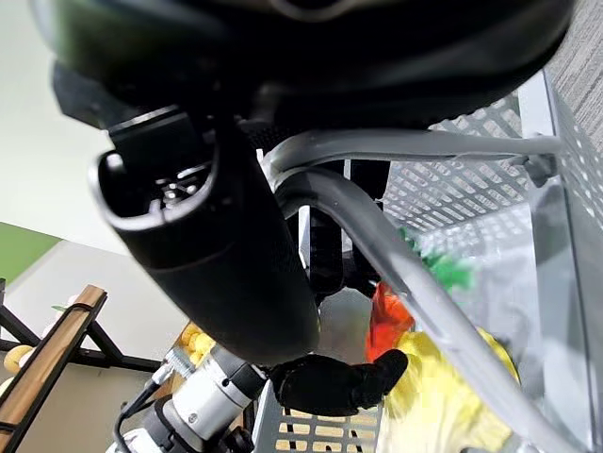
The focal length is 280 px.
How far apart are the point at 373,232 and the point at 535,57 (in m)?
0.052

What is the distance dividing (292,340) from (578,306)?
6.06 inches

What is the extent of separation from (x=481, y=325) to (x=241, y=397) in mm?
262

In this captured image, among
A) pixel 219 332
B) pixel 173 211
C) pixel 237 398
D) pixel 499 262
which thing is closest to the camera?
pixel 173 211

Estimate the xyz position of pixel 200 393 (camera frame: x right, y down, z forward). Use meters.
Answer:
(-0.081, 0.126, 0.227)

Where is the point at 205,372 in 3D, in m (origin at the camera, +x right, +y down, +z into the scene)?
(-0.078, 0.112, 0.233)

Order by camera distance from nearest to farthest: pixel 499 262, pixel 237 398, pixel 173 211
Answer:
pixel 173 211 < pixel 237 398 < pixel 499 262

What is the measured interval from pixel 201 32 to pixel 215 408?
24.8 centimetres

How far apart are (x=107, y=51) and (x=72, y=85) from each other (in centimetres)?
1.3

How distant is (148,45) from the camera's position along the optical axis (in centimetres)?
4.5

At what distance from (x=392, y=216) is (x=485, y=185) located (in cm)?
11.3

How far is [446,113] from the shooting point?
0.063 m

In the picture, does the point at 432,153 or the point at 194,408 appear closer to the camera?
the point at 432,153

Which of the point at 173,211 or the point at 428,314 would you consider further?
the point at 428,314

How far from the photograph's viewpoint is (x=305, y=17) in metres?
0.042

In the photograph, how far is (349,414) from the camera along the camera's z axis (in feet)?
0.731

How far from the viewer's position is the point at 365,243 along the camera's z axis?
0.080m

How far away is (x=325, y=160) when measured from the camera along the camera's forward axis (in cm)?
7.8

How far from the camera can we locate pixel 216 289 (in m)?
0.064

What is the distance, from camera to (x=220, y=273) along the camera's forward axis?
0.201 feet

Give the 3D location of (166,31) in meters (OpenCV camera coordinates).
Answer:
(-0.021, -0.031, 0.043)

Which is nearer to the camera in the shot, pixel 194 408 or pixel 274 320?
pixel 274 320

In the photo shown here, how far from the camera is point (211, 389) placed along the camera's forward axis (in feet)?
0.738
